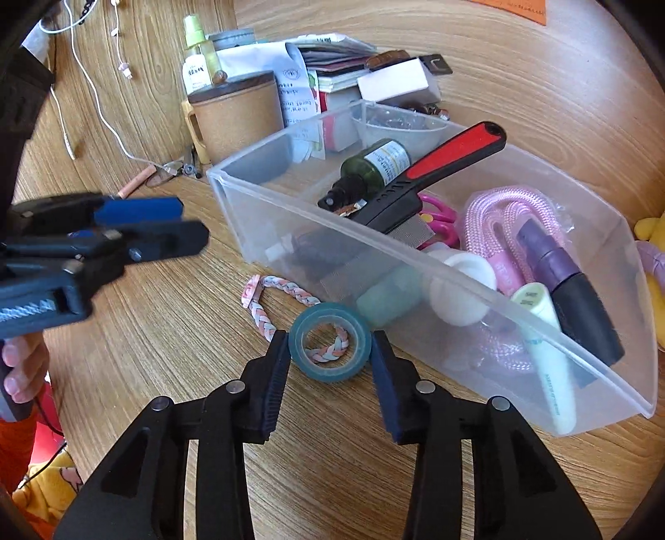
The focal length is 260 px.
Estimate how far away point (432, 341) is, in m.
0.106
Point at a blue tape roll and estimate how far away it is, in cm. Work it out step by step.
Location: (326, 312)
Endpoints: (295, 319), (363, 365)
Size in the image = sqrt((363 - 295)^2 + (365 - 319)^2) = 82 px
Real size: about 4.0 cm
Distance from the camera = focal length * real size / size in the image = 260 * 4.0 / 82 = 12.7 cm
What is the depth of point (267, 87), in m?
0.186
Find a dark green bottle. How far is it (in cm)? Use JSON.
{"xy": [368, 171], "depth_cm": 17.7}
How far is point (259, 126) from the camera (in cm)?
20.6
